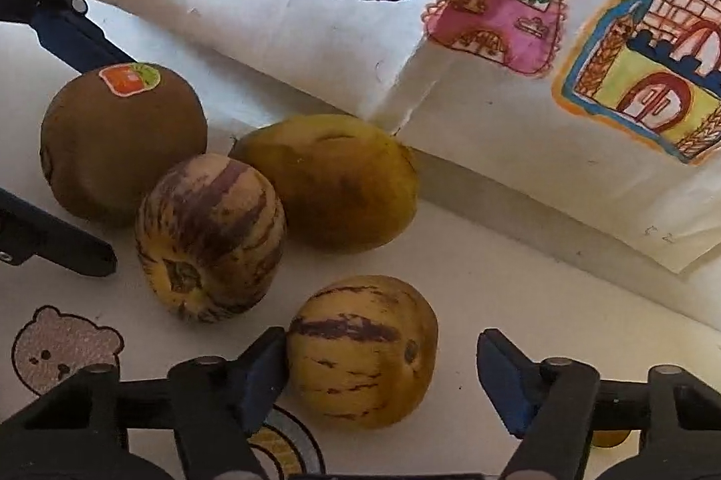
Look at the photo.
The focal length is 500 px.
A person stands across from the camera looking straight at it. To that person, is the mottled round fruit at (210, 227) on the left or right side of the small brownish fruit at (363, 342)? Return JSON.
Answer: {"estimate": "right"}
If a strip of tape covers one side edge of the picture far enough to hide the brown kiwi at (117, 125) but not the small brownish fruit at (363, 342), which edge is it on: right or left? Return JSON.
Answer: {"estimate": "left"}
When the brown kiwi is dragged toward the photo's centre, which side of it leads, left or right? Return JSON.
Answer: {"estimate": "right"}
With scissors working down from the picture's top, which of the mottled round fruit at (210, 227) or the small brownish fruit at (363, 342) do they reach first? Return JSON.
Answer: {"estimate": "the mottled round fruit"}
A graduated filter darkens the photo progressively toward its bottom edge. Which of the brown kiwi or the mottled round fruit at (210, 227) gets darkened more? Return JSON.
Answer: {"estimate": "the mottled round fruit"}
Taking the top-left corner as the origin, which would have the minimum y pixel coordinate, the small brownish fruit at (363, 342) or the brown kiwi? Return JSON.
Answer: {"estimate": "the brown kiwi"}
